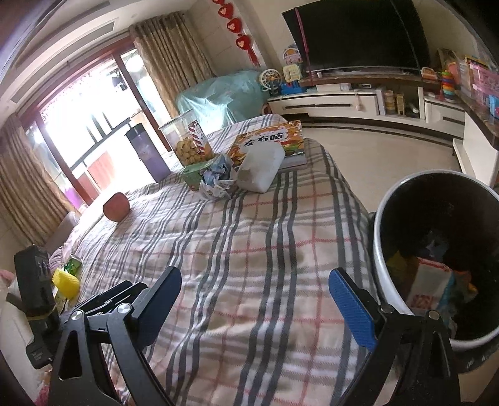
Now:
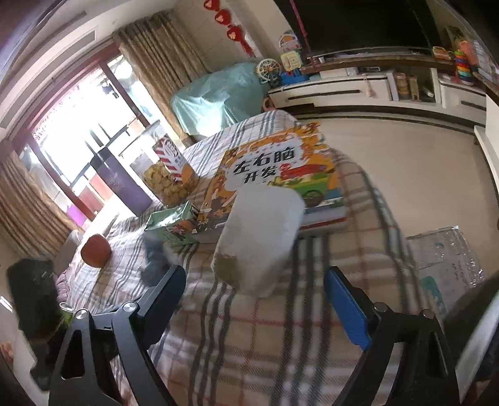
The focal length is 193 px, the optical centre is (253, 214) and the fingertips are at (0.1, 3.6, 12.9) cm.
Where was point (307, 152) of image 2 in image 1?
[290, 135]
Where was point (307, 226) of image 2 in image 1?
[286, 166]
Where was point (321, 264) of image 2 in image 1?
[292, 179]
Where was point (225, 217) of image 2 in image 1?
[240, 164]
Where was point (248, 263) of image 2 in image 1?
[256, 171]
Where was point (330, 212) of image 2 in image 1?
[297, 157]
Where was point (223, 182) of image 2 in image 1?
[237, 150]
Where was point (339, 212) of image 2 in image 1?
[302, 158]
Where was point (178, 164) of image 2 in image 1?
[203, 140]
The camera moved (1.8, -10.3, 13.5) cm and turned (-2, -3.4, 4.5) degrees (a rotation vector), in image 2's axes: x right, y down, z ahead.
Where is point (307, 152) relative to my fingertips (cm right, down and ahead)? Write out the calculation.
Same point in image 1: (290, 135)
Lens distortion: too large to triangulate
Estimated depth ≈ 20.7 cm
Right of the camera ≈ 6.2 cm
Down from the camera ≈ -7.0 cm
From the fingertips = (right, down, depth) - fingertips = (6.2, -7.0, 20.7) - (0.1, 3.6, 12.9) = (6.1, -10.6, 7.8) cm
Between the fingers? no
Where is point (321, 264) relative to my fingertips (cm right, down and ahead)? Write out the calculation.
Same point in image 1: (292, 179)
Lens distortion: small
Corrected for the turn = (292, 179) rotated by (2, 3.4, -4.5) degrees = (301, 168)
Disparity in y = 168 - 264 = -96 px
Pixels from centre = 168 - 214 = -46 px
Depth = (focal length * move down - pixels from centre * move ahead) / disparity = (193 * (-10.3) - (-46) * 13.5) / (-96) = (-1987.9 - (-621)) / (-96) = -1366.9 / (-96) = 14.2 cm
Right of the camera ≈ 5.4 cm
Down from the camera ≈ 4.0 cm
From the fingertips = (right, down, depth) - fingertips = (5.4, 4.0, 14.2) - (0.1, 3.6, 12.9) = (5.3, 0.4, 1.3) cm
Between the fingers? no
